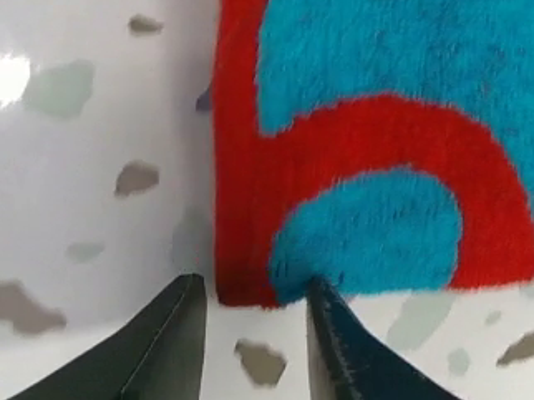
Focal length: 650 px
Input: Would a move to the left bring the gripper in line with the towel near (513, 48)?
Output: no
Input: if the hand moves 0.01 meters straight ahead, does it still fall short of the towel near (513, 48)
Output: yes
